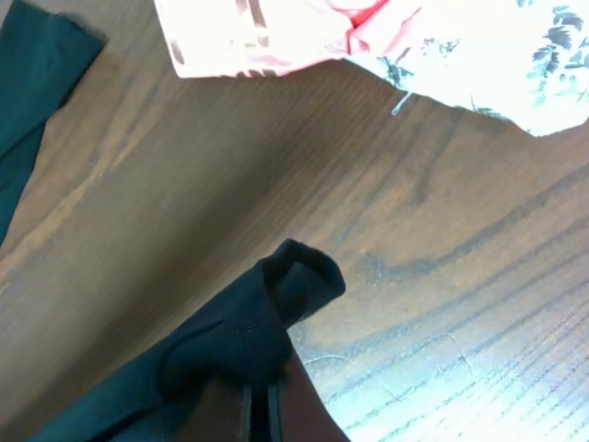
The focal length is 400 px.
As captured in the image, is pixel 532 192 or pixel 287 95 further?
pixel 287 95

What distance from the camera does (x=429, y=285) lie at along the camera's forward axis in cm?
25.1

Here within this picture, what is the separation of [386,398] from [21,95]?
1.260 ft

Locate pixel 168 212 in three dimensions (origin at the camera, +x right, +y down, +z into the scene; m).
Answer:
(-0.095, -0.007, 0.296)

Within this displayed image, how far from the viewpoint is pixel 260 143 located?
0.282m

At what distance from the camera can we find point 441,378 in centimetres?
24.6

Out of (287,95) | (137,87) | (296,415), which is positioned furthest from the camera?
(137,87)

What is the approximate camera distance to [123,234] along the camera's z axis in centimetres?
30.4

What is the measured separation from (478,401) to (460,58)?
19.2 cm

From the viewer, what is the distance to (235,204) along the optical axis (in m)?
0.283

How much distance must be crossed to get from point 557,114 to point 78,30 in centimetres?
35.5

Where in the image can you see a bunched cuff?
(293, 276)

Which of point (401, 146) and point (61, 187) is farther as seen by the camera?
point (61, 187)

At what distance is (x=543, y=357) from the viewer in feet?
0.769

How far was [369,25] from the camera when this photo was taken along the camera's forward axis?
213 millimetres

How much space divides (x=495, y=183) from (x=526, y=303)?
0.070m

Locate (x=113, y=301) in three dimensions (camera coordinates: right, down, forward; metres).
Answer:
(-0.142, 0.063, 0.303)

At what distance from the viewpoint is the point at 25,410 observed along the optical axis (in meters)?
0.316
